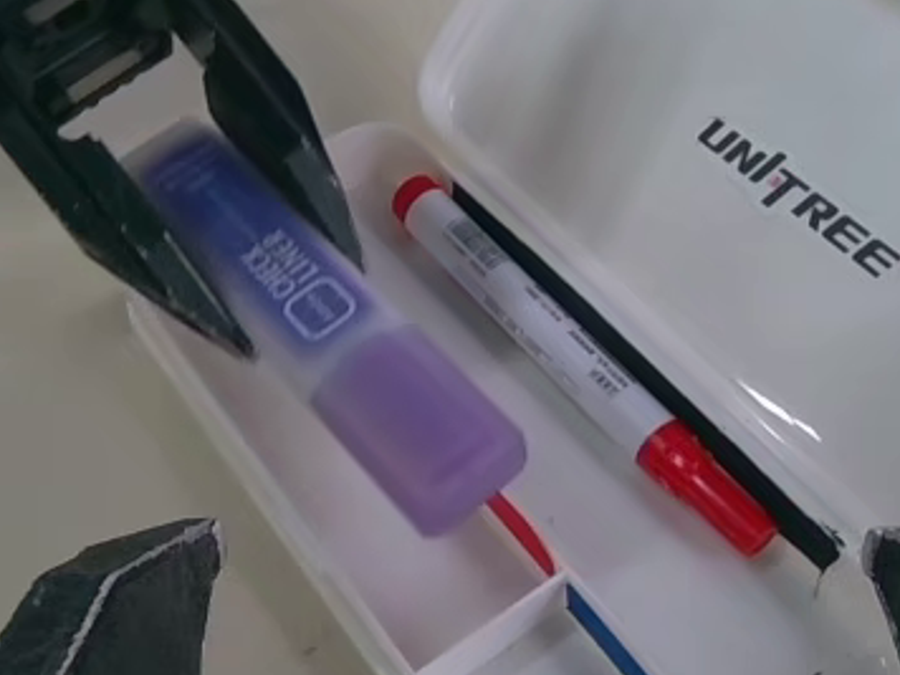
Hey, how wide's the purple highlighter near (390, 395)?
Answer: Approx. 25 millimeters
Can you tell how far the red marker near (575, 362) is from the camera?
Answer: Approx. 231 millimeters
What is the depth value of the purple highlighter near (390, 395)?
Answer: Approx. 186 millimeters
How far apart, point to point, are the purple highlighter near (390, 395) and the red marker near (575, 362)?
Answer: Approx. 60 millimeters
